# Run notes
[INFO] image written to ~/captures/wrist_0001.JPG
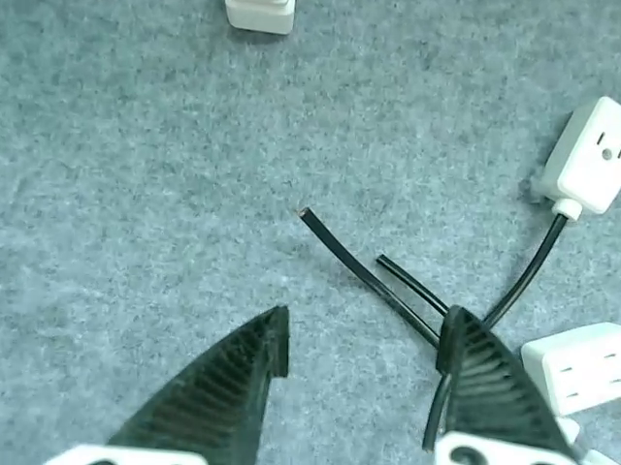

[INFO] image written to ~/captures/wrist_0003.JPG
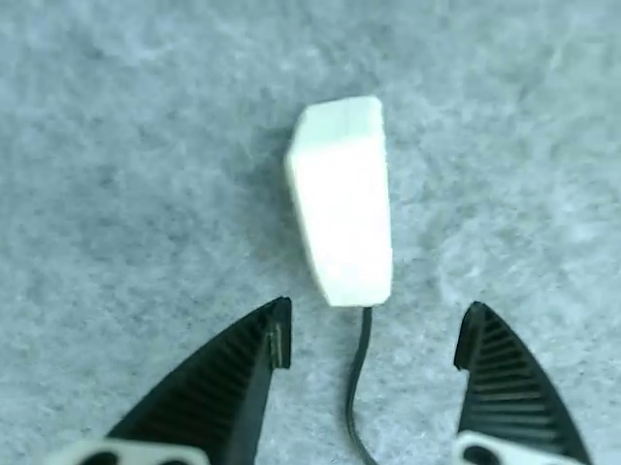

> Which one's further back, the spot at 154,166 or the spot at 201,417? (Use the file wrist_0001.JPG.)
spot at 154,166
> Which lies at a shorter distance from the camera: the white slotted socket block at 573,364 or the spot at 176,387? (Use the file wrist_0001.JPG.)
spot at 176,387
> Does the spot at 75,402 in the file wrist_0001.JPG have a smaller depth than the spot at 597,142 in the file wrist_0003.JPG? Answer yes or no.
No
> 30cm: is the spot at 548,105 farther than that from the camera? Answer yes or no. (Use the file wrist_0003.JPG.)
No
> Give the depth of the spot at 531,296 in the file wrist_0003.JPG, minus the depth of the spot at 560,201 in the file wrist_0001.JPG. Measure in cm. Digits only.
-4.2
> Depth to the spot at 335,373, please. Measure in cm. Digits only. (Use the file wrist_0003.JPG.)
18.3
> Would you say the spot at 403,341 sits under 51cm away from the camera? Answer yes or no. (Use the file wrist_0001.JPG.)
Yes
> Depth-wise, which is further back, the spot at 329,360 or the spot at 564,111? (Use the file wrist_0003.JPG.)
spot at 329,360
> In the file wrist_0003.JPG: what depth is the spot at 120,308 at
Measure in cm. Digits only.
17.0
